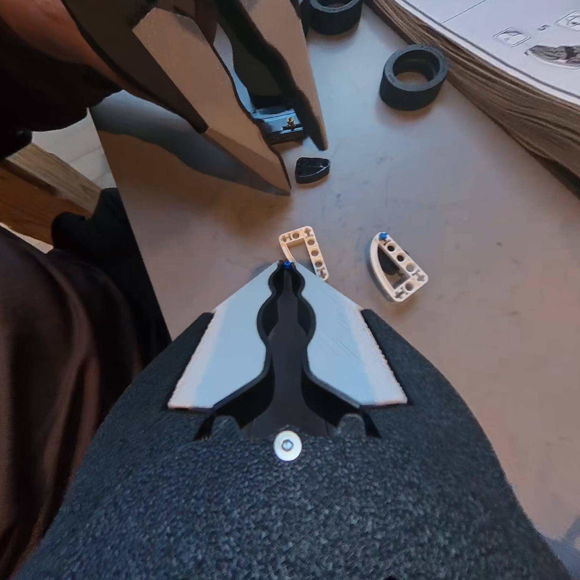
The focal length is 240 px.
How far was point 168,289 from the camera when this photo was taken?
170mm

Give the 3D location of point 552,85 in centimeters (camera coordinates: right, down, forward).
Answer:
(14.8, -11.5, 13.7)

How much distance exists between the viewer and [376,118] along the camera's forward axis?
0.179 m

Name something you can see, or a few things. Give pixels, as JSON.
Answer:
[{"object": "small blue pin", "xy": [287, 265]}]

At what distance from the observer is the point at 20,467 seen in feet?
0.469

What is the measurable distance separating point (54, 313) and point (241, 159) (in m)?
0.188

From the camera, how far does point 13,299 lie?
0.569 ft

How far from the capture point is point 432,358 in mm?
140

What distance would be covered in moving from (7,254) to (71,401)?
0.134 m

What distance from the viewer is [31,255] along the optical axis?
0.213 m

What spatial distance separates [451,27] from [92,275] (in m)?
0.373

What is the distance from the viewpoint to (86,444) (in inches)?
6.78

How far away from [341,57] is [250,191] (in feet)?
0.443

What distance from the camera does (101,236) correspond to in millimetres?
301

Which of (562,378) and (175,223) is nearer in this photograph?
(562,378)

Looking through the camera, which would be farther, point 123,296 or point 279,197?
point 123,296

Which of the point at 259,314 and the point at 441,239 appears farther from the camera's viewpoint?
the point at 441,239

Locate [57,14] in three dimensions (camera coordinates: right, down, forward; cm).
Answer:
(-11.2, -13.3, 11.7)
